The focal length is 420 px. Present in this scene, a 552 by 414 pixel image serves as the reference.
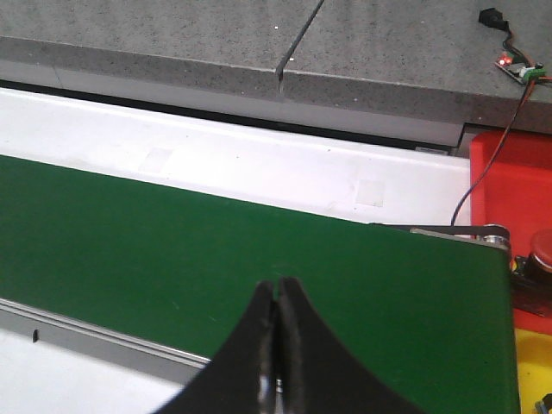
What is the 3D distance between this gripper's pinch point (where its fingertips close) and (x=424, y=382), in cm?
20.5

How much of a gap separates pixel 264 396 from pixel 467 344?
27.3cm

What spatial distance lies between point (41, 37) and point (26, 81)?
0.12 metres

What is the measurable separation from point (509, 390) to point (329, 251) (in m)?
0.15

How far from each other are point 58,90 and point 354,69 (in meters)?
0.47

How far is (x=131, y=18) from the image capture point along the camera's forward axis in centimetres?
63.1

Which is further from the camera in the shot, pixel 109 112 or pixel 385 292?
pixel 109 112

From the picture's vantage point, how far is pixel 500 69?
18.99 inches

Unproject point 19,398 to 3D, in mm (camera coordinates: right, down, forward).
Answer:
(-210, 166, 353)

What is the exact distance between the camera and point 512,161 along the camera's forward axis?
0.50 metres

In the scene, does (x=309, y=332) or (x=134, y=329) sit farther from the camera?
(x=134, y=329)

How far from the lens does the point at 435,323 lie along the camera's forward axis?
0.995ft

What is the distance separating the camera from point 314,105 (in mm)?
544

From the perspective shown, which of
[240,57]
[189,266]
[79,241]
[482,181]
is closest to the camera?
[189,266]

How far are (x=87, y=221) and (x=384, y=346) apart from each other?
0.909ft

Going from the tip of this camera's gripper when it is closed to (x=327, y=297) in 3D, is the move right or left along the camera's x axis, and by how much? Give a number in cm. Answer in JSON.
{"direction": "right", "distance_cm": 3.8}

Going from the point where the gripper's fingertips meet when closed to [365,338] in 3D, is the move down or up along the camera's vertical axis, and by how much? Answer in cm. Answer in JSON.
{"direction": "down", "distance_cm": 6.7}

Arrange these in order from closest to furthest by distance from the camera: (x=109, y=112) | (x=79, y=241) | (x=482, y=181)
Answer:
(x=79, y=241)
(x=482, y=181)
(x=109, y=112)

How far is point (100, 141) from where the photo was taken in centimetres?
58.6

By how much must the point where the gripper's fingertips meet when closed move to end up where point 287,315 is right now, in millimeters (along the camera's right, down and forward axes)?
(0, -7, -25)

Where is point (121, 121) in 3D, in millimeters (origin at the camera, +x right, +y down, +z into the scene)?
(-220, -110, 618)

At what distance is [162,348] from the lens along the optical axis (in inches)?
12.05

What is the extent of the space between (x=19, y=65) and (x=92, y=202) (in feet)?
1.30

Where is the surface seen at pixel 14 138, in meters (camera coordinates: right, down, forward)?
(-0.363, -0.082, 0.601)

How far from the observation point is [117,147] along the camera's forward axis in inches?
22.72

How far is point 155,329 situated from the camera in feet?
1.03
